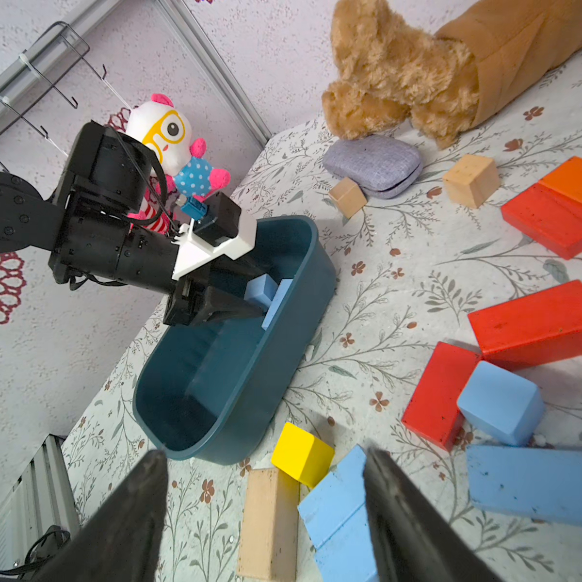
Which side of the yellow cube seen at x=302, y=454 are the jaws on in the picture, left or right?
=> Left
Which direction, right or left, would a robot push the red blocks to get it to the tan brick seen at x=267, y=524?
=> Left
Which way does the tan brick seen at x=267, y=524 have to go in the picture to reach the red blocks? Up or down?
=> Up
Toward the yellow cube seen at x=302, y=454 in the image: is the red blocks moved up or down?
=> Down
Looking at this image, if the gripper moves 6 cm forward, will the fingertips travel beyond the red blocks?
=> No
